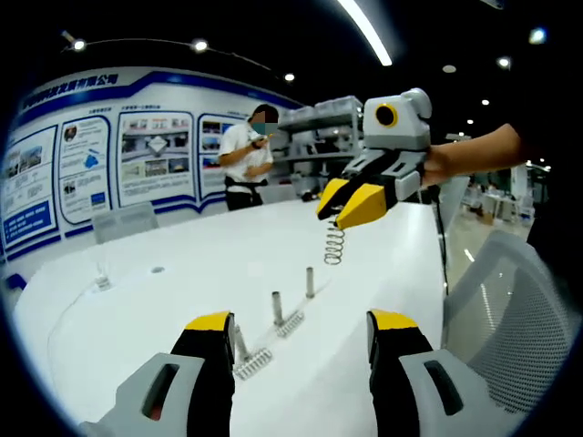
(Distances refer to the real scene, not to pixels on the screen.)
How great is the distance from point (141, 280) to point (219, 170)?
217.7cm

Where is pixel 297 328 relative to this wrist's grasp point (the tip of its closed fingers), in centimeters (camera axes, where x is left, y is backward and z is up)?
(0.3, -13.8, -9.5)

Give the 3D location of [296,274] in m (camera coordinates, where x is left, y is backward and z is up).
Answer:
(0.001, -0.414, -0.113)

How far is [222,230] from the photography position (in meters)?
0.786

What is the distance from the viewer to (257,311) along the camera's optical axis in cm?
29.0

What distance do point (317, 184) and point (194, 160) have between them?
5.411ft

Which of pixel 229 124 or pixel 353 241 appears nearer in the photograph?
pixel 353 241

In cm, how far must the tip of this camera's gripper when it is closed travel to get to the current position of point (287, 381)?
12.8

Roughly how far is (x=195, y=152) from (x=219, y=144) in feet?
1.159

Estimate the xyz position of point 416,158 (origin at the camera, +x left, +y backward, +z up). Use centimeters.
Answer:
(-12.2, -16.3, 6.6)

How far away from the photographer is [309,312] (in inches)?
11.29

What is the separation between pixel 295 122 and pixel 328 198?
9.240 feet

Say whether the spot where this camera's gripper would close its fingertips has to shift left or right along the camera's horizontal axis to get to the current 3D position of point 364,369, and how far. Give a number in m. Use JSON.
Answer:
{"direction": "right", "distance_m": 0.076}

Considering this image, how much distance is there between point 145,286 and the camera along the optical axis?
0.326 meters

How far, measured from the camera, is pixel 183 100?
1.668 metres

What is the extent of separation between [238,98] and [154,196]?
5.748 feet

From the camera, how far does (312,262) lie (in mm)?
473

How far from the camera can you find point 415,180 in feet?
0.507

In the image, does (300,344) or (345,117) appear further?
(345,117)

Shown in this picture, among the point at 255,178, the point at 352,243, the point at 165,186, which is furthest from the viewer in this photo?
the point at 165,186

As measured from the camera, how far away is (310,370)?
0.582 ft

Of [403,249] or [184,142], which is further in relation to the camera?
[184,142]

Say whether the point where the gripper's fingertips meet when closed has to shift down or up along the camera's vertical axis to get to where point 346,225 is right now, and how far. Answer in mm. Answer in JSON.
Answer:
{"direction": "up", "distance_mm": 57}

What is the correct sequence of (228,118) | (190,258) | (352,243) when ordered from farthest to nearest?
(228,118)
(352,243)
(190,258)

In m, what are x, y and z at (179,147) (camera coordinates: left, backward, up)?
(1.341, -1.795, 0.870)

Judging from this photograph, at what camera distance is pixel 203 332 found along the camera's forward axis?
7.8cm

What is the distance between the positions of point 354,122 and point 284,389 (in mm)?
2390
